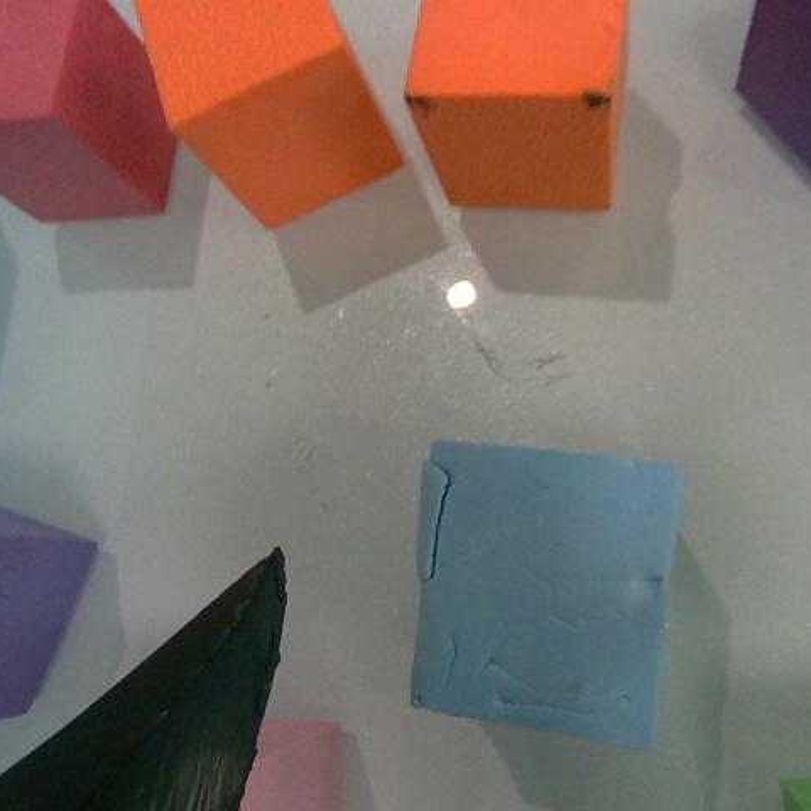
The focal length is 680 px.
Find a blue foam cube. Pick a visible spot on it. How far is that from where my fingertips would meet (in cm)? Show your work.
Where the fingertips would meet: pixel (535, 564), depth ≈ 10.0 cm
Blue foam cube: pixel (543, 544), depth ≈ 14.6 cm
Ahead = object depth - fingertip depth = 14.6 - 10.0 = 4.6 cm
Right of the fingertips ≈ 0.5 cm
Down from the fingertips ≈ 0.6 cm
Straight-line distance = √(ahead² + right² + down²) = √(4.6² + 0.5² + 0.6²) = 4.7 cm
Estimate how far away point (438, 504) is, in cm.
15.3
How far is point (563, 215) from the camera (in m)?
0.24
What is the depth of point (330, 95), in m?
0.21
